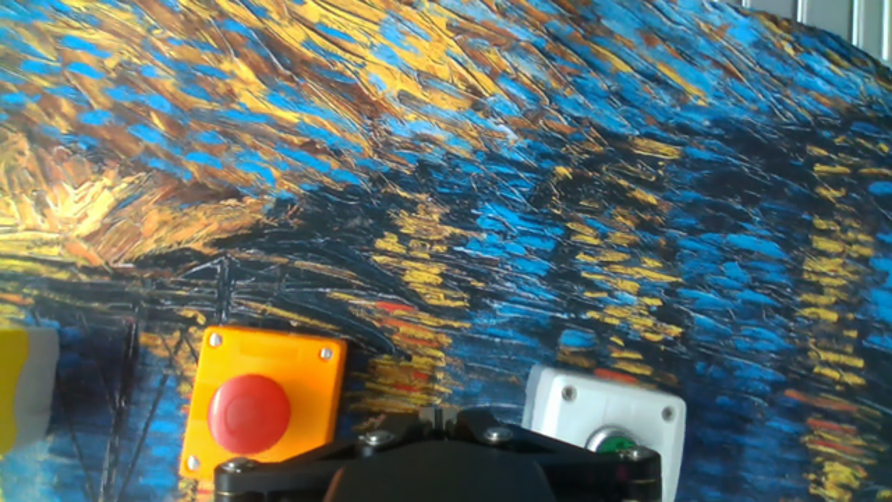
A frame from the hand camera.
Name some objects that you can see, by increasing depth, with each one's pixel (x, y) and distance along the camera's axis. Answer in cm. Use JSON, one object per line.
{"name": "orange box with red button", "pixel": [258, 395], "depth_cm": 30.7}
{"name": "yellow and white box", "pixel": [28, 356], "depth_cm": 35.5}

